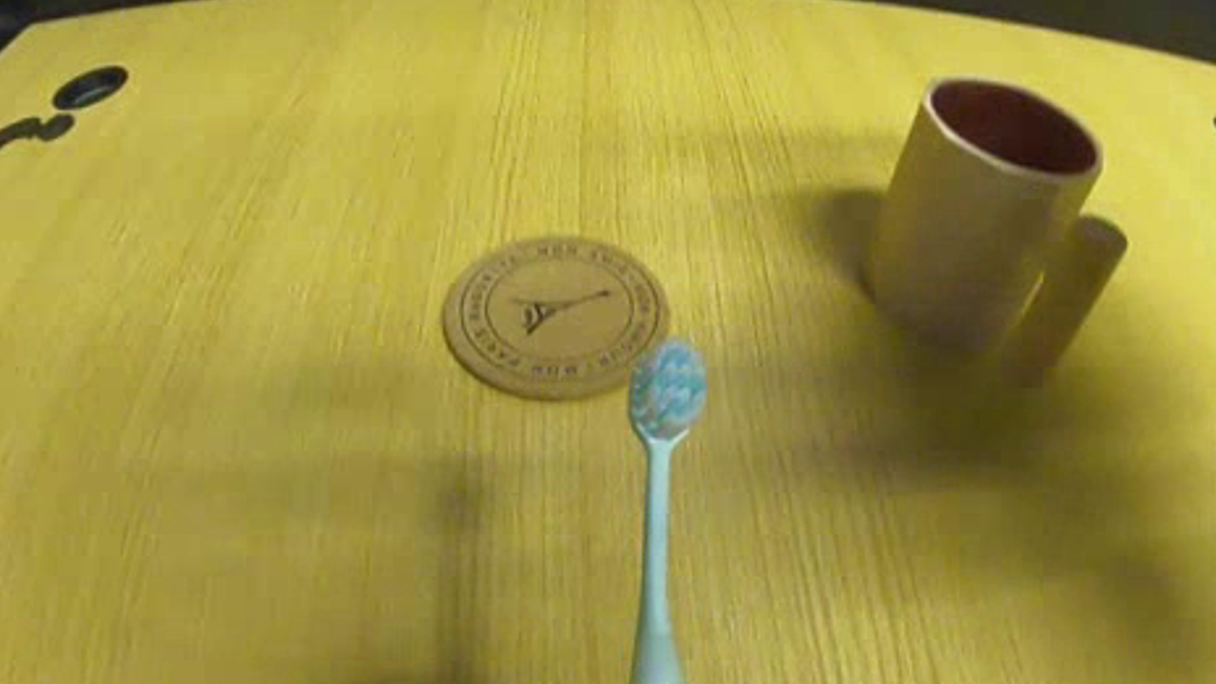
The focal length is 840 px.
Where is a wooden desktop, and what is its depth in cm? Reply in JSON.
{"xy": [90, 504], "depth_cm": 24.7}
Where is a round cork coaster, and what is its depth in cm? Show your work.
Pixel: (556, 315)
Endpoints: (444, 321), (666, 321)
Size in the image = 666 − 444 = 222 px
True size ≈ 8.9 cm
Distance from the camera = focal length × true size / size in the image = 840 × 8.9 / 222 = 33.7 cm
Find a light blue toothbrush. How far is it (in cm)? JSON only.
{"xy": [656, 556], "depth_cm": 15.5}
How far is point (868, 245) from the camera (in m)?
0.386
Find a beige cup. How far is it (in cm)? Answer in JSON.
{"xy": [973, 213], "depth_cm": 29.7}
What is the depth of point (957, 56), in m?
0.546
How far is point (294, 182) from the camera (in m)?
0.376
